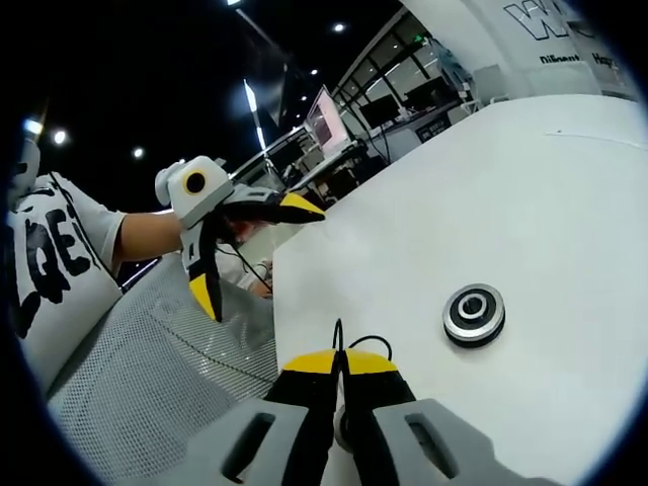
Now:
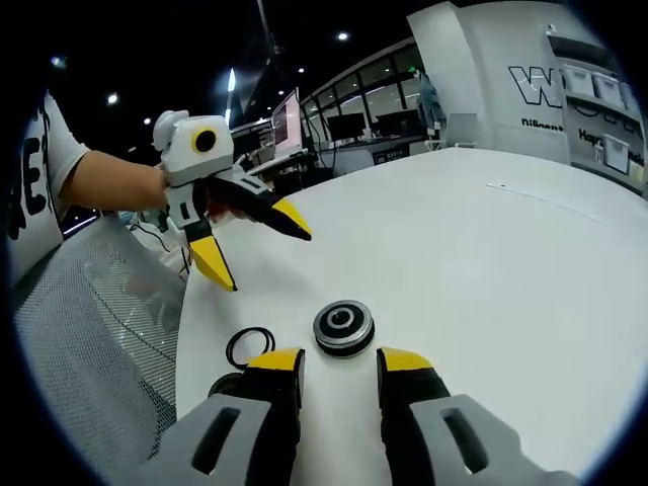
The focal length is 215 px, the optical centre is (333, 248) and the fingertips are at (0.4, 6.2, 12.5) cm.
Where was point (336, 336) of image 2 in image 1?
[470, 327]
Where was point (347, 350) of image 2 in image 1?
[483, 339]
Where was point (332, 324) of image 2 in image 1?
[464, 314]
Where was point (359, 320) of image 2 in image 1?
[492, 306]
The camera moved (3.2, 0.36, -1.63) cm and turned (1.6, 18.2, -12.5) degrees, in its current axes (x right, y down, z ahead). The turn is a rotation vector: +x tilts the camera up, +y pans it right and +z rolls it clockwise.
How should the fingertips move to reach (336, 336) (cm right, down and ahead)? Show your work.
In image 1: (470, 327)
Lens distortion: too large to triangulate
Estimated depth ~ 13.7 cm
Right of the camera ~ 0.2 cm
Down from the camera ~ 6.0 cm
From the fingertips = (right, down, depth) - fingertips = (0.2, 6.0, 13.7) - (0.4, 6.2, 12.5) = (-0.2, -0.2, 1.2) cm
If I closed now, would that point be between the fingertips? maybe
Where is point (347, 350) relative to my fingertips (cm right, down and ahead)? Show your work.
In image 1: (483, 339)
Lens distortion: too large to triangulate
Estimated depth ~ 13.4 cm
Right of the camera ~ 0.9 cm
Down from the camera ~ 6.9 cm
From the fingertips = (right, down, depth) - fingertips = (0.9, 6.9, 13.4) - (0.4, 6.2, 12.5) = (0.5, 0.7, 0.9) cm
If I closed now, would that point be between the fingertips? maybe
